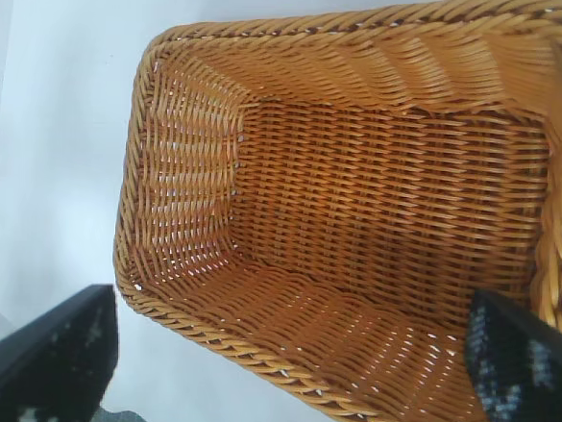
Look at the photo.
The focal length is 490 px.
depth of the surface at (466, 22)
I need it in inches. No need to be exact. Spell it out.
Eight inches.
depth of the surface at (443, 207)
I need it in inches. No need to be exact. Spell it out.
Eleven inches.
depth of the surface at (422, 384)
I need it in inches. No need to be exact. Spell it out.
Nine inches.
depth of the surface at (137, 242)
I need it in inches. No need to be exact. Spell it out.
Fourteen inches.
